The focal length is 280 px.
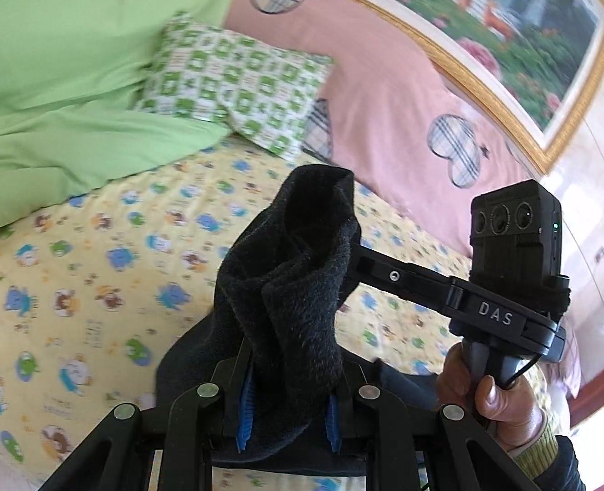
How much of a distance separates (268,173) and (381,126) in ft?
0.927

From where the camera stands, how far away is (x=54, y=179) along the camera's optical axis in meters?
0.232

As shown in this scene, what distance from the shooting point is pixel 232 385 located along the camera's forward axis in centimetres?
7.9

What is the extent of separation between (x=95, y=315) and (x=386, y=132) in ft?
2.069

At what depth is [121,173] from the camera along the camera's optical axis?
0.330 m

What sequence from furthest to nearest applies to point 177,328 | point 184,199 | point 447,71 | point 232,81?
1. point 447,71
2. point 232,81
3. point 184,199
4. point 177,328

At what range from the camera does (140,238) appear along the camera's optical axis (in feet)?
0.970

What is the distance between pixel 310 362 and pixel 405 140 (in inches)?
24.86

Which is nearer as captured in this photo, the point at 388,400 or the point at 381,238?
the point at 388,400

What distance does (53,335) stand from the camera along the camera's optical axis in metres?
0.163

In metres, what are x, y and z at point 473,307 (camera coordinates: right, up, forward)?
(0.076, -0.026, 0.105)

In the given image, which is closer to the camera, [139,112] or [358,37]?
[139,112]

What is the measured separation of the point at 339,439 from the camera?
2.48 inches

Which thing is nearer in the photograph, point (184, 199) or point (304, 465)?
point (304, 465)

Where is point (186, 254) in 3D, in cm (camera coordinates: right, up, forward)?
(-13.8, -1.0, 31.9)

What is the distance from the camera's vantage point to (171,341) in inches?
9.09

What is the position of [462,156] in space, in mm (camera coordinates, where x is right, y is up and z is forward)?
(419, 238, 623)

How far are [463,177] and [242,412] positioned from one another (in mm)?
765

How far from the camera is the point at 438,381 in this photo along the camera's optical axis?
158mm

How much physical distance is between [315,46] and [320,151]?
245mm

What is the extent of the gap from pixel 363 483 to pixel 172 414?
267 millimetres

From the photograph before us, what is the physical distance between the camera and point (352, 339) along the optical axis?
14.10 inches

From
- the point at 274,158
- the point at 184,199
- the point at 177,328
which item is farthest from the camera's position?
the point at 274,158
